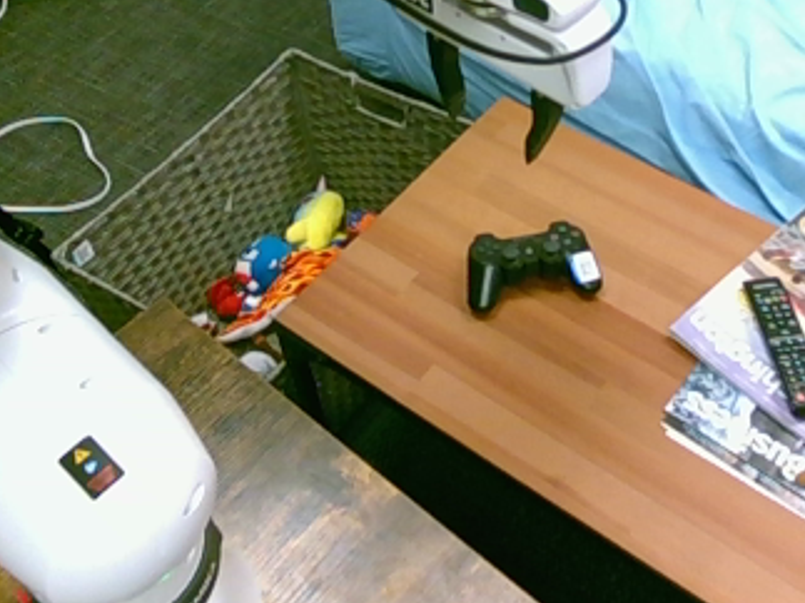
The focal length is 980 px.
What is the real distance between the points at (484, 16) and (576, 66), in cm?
9.3
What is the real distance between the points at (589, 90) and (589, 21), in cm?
5.4
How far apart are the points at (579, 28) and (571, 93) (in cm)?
5.6
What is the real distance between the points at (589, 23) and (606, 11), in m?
0.021
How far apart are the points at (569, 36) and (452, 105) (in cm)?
19.7
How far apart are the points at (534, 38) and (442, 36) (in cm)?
11.1
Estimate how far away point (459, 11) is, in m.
0.759
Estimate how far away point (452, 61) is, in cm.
81.9
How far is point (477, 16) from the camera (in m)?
0.749
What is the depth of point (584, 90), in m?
0.713
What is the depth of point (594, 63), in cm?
70.7
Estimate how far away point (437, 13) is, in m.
0.781
